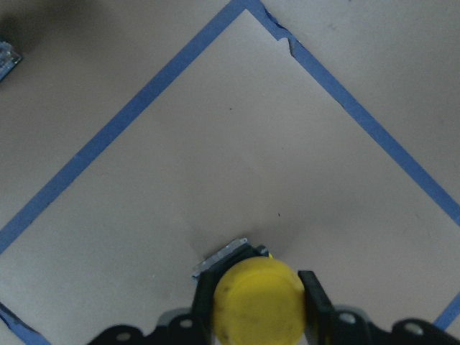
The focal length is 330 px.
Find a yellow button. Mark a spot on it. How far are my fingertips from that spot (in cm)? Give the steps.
Where the fingertips would meet: at (256, 292), depth ≈ 16.0 cm
Yellow button: at (259, 295), depth ≈ 13.2 cm
Ahead = object depth - fingertip depth = 13.2 - 16.0 = -2.8 cm
Right of the fingertips ≈ -0.1 cm
Down from the fingertips ≈ -0.9 cm
Total distance = √(ahead² + right² + down²) = √((-2.8)² + (-0.1)² + (-0.9)²) = 2.9 cm
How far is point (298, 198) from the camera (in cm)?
21.3
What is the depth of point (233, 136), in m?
0.211
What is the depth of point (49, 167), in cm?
20.3
